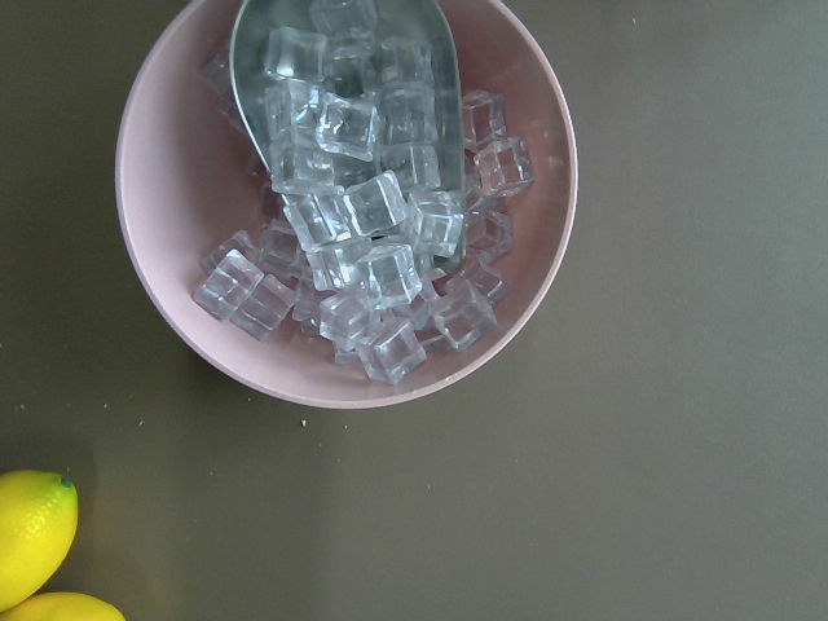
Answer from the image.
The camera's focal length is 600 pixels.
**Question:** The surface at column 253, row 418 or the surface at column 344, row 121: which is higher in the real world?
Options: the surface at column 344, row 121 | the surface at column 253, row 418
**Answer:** the surface at column 344, row 121

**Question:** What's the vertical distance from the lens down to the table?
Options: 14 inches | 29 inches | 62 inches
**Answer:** 14 inches

